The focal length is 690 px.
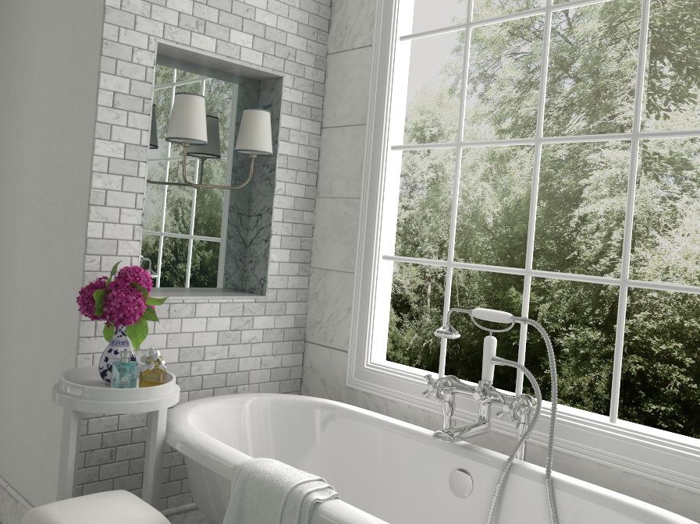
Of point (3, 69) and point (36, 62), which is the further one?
point (3, 69)

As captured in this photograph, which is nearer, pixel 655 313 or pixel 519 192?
pixel 655 313

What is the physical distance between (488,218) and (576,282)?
1.43 meters

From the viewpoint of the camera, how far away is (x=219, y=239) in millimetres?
3415

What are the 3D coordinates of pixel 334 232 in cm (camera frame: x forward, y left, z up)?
(348, 8, 15)

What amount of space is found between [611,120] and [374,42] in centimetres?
528

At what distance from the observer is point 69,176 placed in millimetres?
2890

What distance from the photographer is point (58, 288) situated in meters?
2.93

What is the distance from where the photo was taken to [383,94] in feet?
10.7

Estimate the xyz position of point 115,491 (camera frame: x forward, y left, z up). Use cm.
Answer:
(229, 77, -75)

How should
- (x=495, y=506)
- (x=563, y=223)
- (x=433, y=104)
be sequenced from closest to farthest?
(x=495, y=506) < (x=563, y=223) < (x=433, y=104)

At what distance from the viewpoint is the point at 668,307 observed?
729 cm

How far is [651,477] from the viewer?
2.35 meters

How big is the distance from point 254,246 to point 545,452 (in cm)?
168

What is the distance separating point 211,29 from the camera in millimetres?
3063

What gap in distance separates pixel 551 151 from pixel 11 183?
6.43m

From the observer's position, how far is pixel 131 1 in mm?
2786

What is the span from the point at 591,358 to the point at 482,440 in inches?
216

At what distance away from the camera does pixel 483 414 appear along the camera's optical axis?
103 inches

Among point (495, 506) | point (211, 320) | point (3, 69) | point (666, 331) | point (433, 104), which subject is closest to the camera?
point (495, 506)

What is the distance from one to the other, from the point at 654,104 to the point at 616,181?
0.90 meters

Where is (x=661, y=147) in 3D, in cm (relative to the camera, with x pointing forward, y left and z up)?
(737, -330, 121)

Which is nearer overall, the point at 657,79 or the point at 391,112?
the point at 391,112
